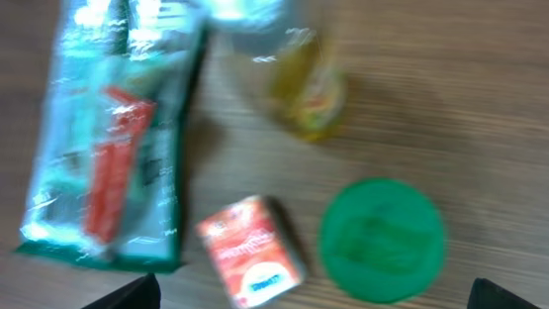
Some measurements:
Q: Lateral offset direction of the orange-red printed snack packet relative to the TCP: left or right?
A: Looks like left.
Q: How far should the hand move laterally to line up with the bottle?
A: From here, 3.6cm to the left.
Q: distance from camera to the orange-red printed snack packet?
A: About 23.4cm from the camera.
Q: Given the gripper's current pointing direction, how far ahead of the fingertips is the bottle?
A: The bottle: 22.3cm.
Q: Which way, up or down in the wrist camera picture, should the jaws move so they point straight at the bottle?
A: That's a move up.
